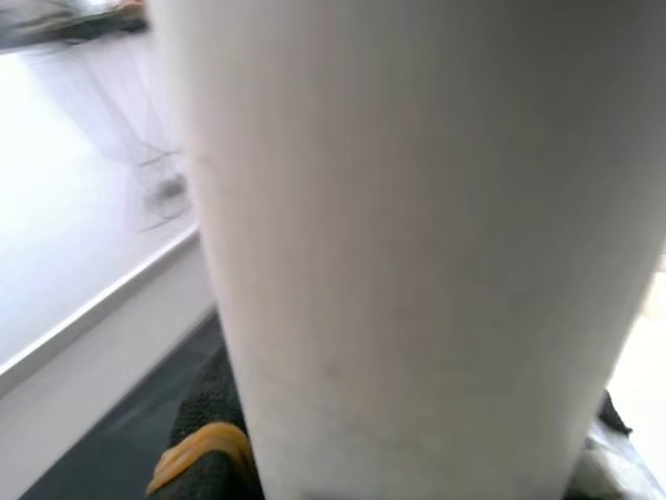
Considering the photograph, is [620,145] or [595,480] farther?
[595,480]

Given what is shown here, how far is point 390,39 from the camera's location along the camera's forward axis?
0.037 metres

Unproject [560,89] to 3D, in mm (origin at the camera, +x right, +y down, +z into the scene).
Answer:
(21, -15, 39)

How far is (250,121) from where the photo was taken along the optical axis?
42 mm

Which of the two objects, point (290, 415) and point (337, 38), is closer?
point (337, 38)

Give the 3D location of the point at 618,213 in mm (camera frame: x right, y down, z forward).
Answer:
(31, -4, 45)

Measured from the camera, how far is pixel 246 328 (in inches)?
2.27

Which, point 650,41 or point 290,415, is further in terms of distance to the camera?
point 290,415

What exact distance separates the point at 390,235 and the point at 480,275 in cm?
1.1

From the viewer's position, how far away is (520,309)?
48 millimetres

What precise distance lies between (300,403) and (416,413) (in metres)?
0.016

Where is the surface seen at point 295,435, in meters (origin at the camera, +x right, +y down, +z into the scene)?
(-0.006, 0.027, 0.062)

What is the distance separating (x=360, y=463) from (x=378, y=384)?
16 mm

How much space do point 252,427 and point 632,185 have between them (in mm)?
60

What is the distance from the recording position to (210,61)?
4.2 centimetres

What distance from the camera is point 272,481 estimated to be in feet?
0.216

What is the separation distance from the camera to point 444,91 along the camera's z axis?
39 mm

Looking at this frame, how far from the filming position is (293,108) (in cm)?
4.0

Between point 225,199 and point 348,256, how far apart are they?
1.6 centimetres

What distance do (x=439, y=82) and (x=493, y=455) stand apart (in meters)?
0.051

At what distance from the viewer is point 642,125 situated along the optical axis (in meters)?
0.041
